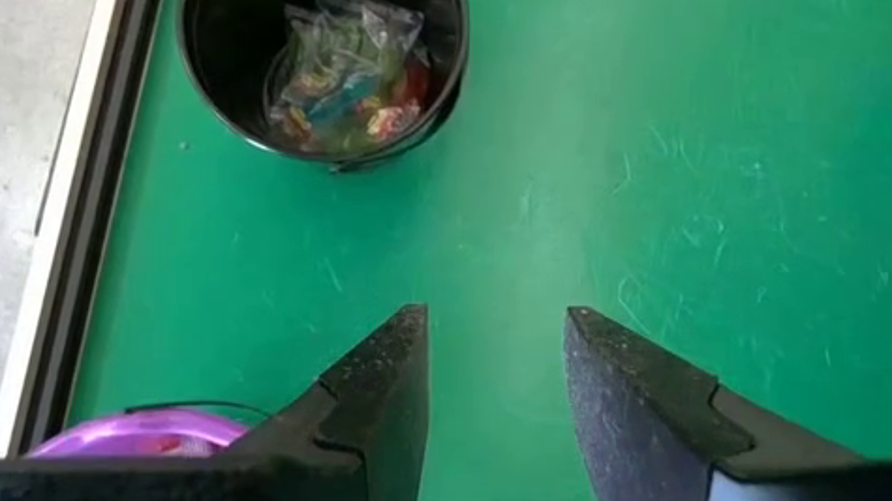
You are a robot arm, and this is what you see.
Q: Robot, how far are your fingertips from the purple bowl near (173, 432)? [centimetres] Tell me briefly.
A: Straight-line range from the fingertips to the purple bowl near (173, 432): 20.5 centimetres.
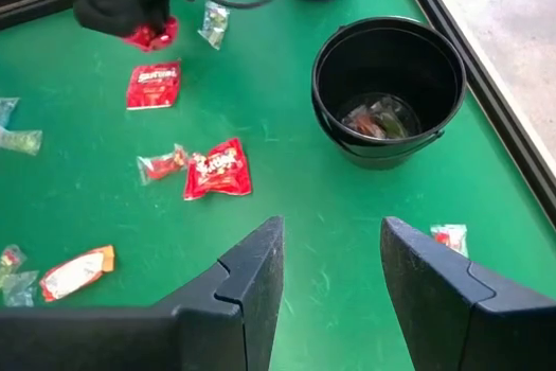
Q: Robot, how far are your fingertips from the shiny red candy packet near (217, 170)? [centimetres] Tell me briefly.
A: Straight-line range from the fingertips to the shiny red candy packet near (217, 170): 34.1 centimetres.
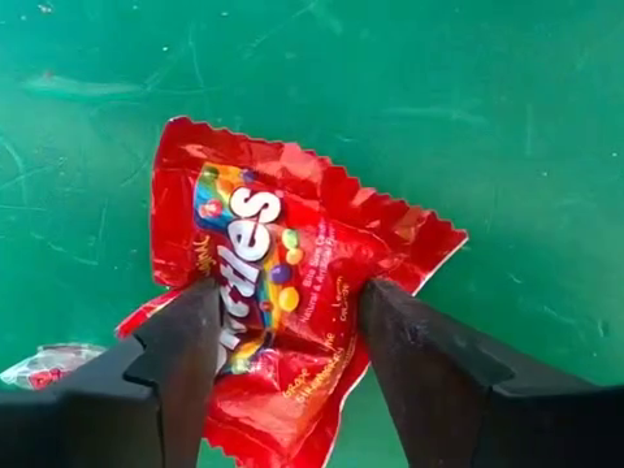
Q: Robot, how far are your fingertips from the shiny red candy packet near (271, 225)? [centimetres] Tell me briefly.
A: Straight-line range from the fingertips to the shiny red candy packet near (271, 225): 3.0 centimetres.
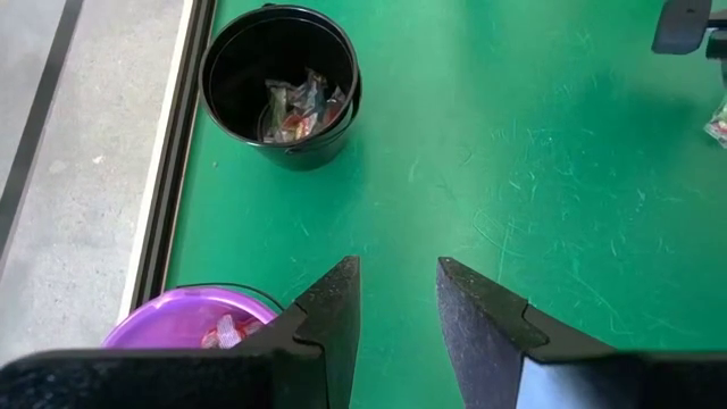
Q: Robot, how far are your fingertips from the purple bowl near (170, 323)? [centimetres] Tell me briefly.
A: Straight-line range from the fingertips to the purple bowl near (170, 323): 26.2 centimetres.
